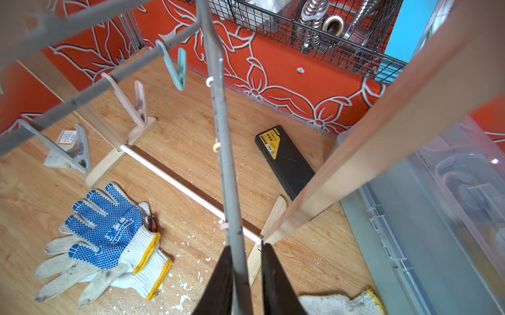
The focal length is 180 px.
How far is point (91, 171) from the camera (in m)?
0.433
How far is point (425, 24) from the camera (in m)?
0.203
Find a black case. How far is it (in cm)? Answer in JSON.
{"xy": [293, 172], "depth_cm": 45.9}
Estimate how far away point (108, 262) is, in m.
0.345
